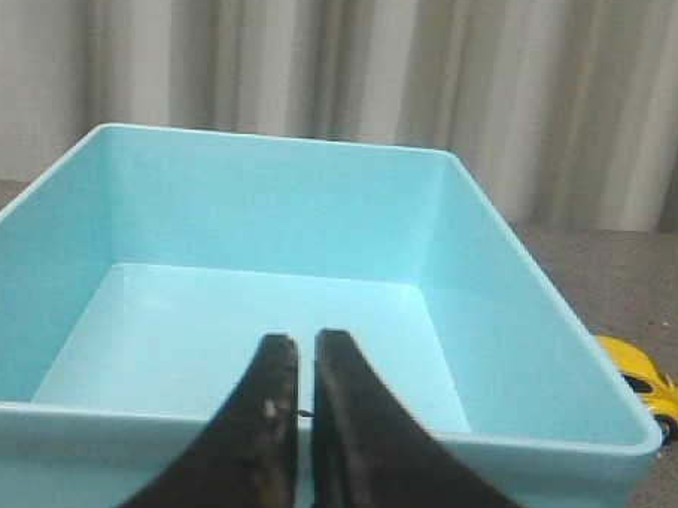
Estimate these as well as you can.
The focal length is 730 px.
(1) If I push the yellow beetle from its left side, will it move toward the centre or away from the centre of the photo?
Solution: away from the centre
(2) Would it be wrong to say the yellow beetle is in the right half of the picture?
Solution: no
